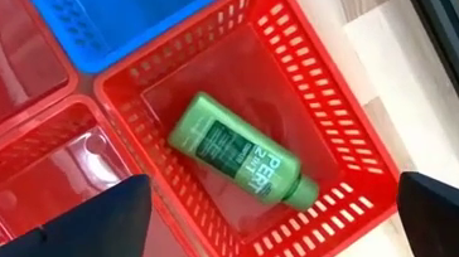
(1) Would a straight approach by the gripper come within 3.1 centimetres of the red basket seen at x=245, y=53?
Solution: yes
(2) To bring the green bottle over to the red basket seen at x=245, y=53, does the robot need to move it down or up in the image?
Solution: up
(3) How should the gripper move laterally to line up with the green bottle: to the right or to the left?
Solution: left
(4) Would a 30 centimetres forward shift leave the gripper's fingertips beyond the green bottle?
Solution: yes
